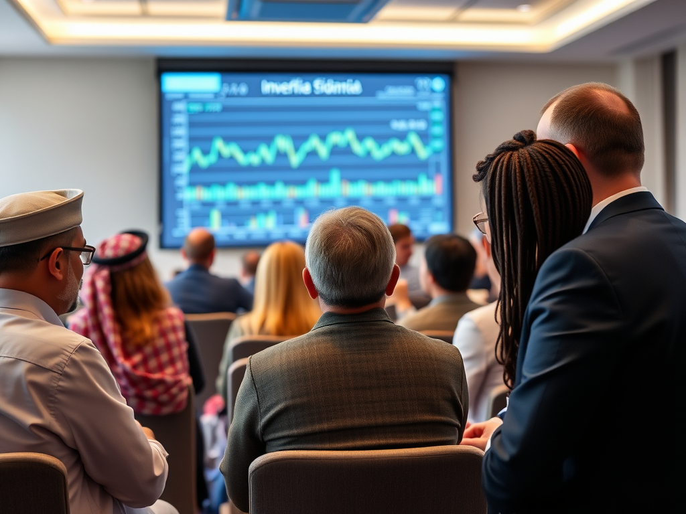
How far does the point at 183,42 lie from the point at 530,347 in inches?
221

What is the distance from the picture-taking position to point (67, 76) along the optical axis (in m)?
6.36

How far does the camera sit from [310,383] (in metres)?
1.33

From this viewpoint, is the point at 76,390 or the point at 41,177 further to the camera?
the point at 41,177

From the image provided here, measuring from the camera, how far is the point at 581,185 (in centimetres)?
107

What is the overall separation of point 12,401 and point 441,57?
602cm

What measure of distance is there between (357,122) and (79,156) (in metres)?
2.73

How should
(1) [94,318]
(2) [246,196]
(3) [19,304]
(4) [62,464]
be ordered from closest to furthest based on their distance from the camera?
1. (4) [62,464]
2. (3) [19,304]
3. (1) [94,318]
4. (2) [246,196]

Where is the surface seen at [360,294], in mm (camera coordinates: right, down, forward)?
(38, 80, 1414)

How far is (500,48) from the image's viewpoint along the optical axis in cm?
643

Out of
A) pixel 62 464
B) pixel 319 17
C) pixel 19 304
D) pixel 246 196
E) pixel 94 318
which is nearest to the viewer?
pixel 62 464

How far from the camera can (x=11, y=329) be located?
4.52 ft

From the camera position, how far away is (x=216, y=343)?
338 cm

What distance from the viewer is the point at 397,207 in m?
6.75

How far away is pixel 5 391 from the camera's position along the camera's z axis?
1.32 meters

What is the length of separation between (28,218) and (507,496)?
1141 millimetres

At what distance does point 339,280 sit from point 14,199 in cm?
76

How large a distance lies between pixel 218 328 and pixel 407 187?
3815mm

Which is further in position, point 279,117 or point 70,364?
point 279,117

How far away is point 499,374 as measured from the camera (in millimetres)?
2289

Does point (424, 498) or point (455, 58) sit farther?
point (455, 58)

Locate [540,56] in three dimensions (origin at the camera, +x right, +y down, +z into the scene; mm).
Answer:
(1987, -2021, 6699)

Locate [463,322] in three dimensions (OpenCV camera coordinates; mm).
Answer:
(417, 227, 2307)
